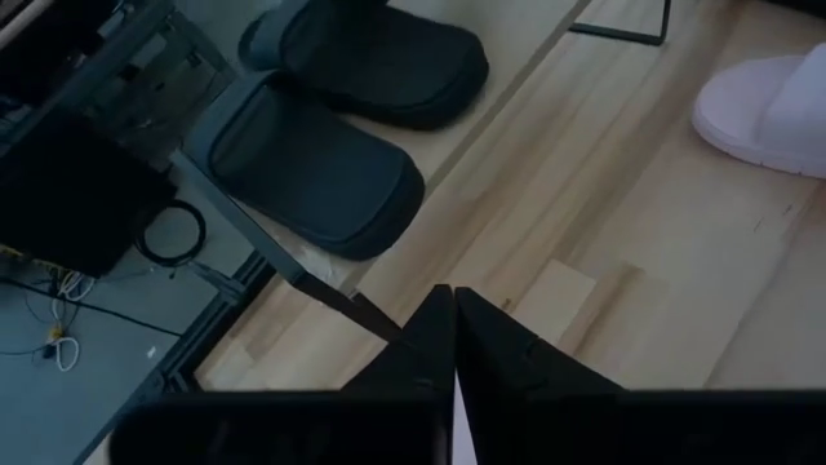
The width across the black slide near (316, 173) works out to 7.8 centimetres.
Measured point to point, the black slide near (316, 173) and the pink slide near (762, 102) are 36.4 centimetres apart.
